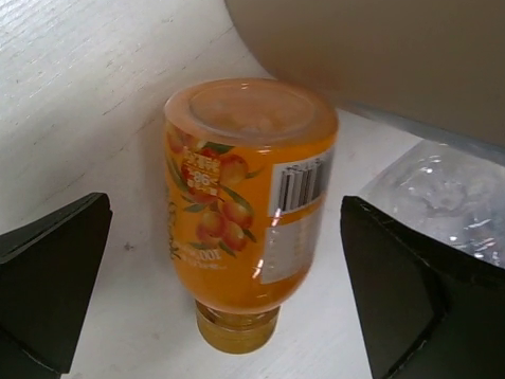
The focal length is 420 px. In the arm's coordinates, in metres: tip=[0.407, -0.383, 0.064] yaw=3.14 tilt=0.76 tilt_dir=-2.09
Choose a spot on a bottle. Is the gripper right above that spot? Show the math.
Bottle: pixel (249, 142)
Spot straight below the gripper: (222, 204)
Error right in the picture ≈ 0.001 m
Error up in the picture ≈ 0.026 m
Picture right, in the arm's axes = (cos(yaw), sin(yaw)) = (cos(3.14), sin(3.14)) = (-1.000, 0.002)
Picture up, in the arm's axes = (-sin(yaw), cos(yaw)) = (-0.002, -1.000)
Move = error right × picture right + error up × picture up = 0.001 × (-1.000, 0.002) + 0.026 × (-0.002, -1.000) = (-0.001, -0.026) m
Target = tip + move = (0.407, -0.383) + (-0.001, -0.026) = (0.406, -0.409) m
Distance to move = √((-0.001)² + (-0.026)²) = 0.026 m
Lined up (within 0.02 m)? 0.026 ≥ 0.02, so no
